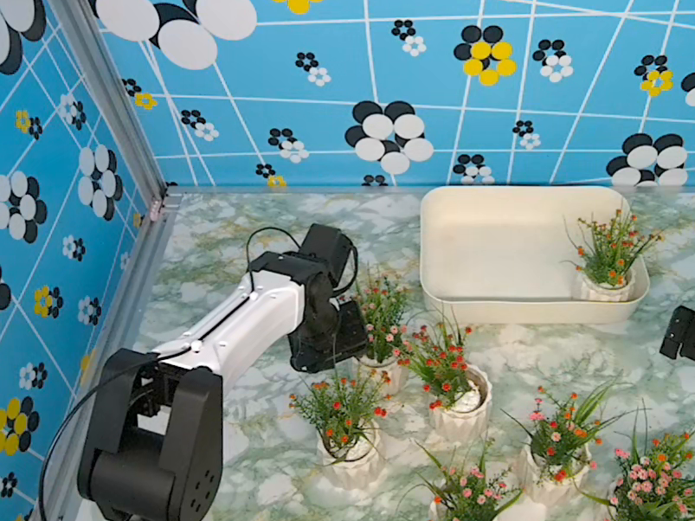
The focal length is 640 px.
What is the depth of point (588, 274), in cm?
98.3
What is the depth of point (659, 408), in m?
0.951
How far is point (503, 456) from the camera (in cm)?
90.4
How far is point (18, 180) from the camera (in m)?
0.866
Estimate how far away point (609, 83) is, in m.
1.087
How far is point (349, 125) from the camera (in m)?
1.168
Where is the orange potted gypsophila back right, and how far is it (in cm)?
(608, 249), 99.7 cm
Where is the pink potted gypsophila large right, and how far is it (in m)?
(660, 495), 0.714 m
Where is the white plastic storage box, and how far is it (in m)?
(505, 256), 1.167 m
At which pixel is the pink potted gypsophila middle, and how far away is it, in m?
(557, 459), 0.783 m
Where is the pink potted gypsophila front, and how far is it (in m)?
(467, 498), 0.736 m
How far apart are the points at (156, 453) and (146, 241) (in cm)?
79.2
